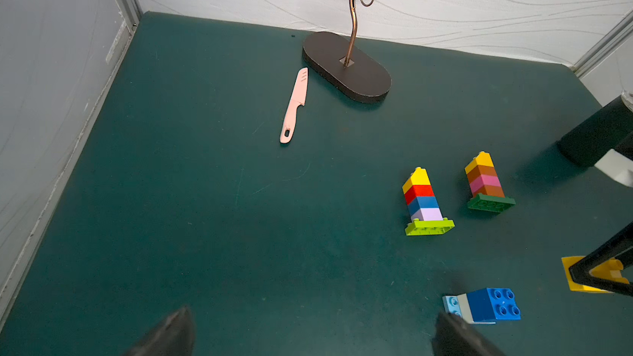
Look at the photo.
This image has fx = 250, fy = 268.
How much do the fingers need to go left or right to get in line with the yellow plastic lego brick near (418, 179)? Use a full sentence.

The side offset from the fingertips to the yellow plastic lego brick near (418, 179) works out to 166 mm right.

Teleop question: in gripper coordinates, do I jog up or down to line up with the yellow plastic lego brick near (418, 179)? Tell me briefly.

The gripper should go down.

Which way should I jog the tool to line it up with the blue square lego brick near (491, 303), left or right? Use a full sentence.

From the hand's current position, the blue square lego brick near (491, 303) is to the right.

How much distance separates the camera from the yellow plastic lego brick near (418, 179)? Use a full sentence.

Seen from the camera, the yellow plastic lego brick near (418, 179) lies at a depth of 405 mm.

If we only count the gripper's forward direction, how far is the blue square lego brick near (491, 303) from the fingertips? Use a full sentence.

The forward offset of the blue square lego brick near (491, 303) from the gripper's fingertips along the tool axis is 142 mm.

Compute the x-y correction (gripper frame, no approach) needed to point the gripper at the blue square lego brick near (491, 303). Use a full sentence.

It's 205 mm right and 160 mm down in the gripper's frame.

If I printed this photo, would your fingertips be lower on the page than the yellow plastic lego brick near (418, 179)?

Yes.

